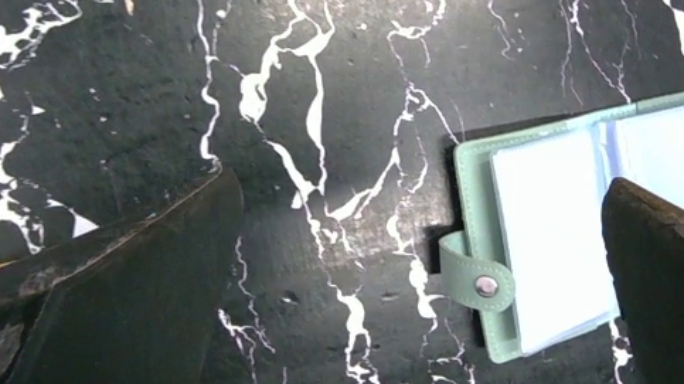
What distance along the pointing axis separates the jaws from the card holder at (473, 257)?
(A) 35 mm (B) 22 mm
Answer: (A) 35 mm
Is the card holder right of the gripper or left of it?
(A) left (B) right
Answer: (B) right
